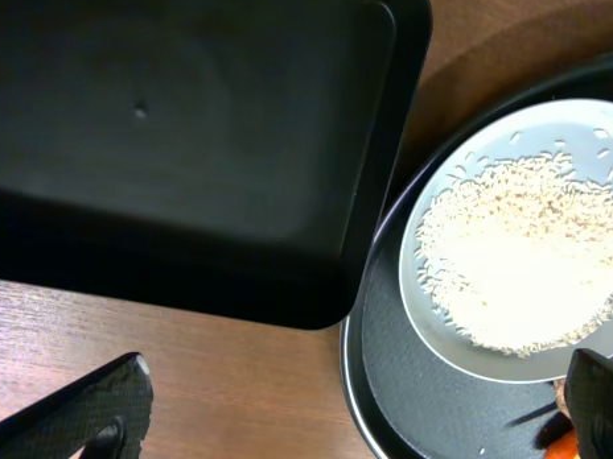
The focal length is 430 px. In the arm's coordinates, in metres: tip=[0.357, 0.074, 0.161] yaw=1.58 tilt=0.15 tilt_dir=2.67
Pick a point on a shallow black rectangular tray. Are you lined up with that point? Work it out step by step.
Shallow black rectangular tray: pixel (164, 129)
Going straight down, the gripper lands at: (340, 188)
Error right in the picture ≈ -0.098 m
Error up in the picture ≈ 0.034 m
Picture right, in the arm's axes = (cos(yaw), sin(yaw)) = (cos(1.58), sin(1.58)) = (-0.009, 1.000)
Picture up, in the arm's axes = (-sin(yaw), cos(yaw)) = (-1.000, -0.009)
Move = error right × picture right + error up × picture up = -0.098 × (-0.009, 1.000) + 0.034 × (-1.000, -0.009) = (-0.033, -0.098) m
New position = tip + move = (0.357, 0.074) + (-0.033, -0.098) = (0.324, -0.024) m
Distance to move = √((-0.033)² + (-0.098)²) = 0.103 m
Lined up (within 0.02 m)? 0.103 ≥ 0.02, so no
